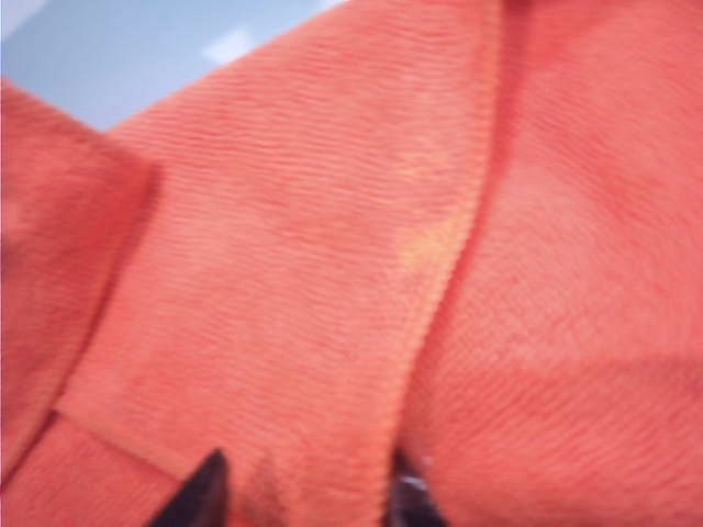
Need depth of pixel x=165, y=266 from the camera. Pixel x=165, y=266 has a depth from the camera of 0.138 m.
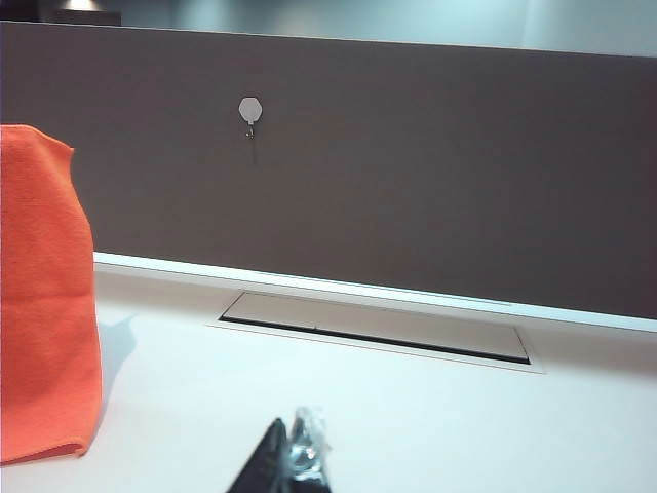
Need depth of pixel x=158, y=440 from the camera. Pixel x=158, y=440 has a depth from the camera of 0.375 m.
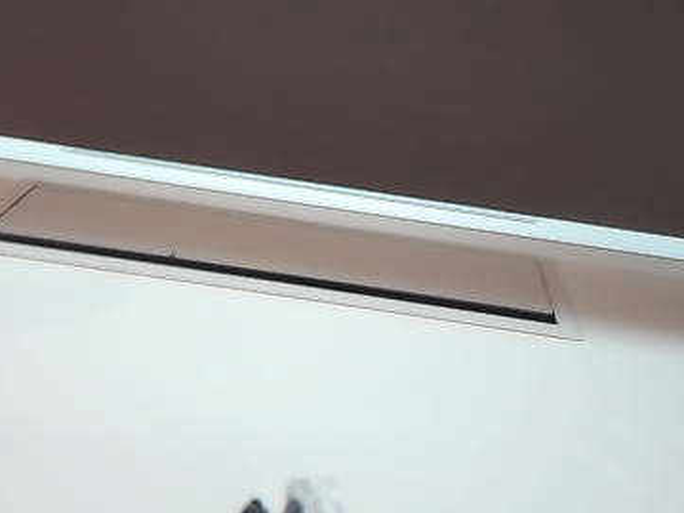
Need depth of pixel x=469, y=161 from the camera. Pixel x=469, y=161 has a depth from the camera of 0.645 m.
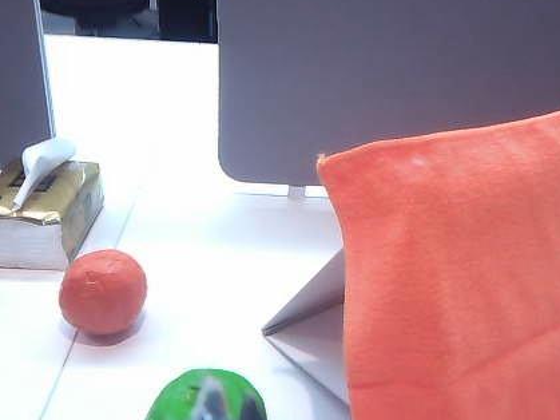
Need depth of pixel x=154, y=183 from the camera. Pixel x=154, y=183 has a depth from the camera of 0.791 m.
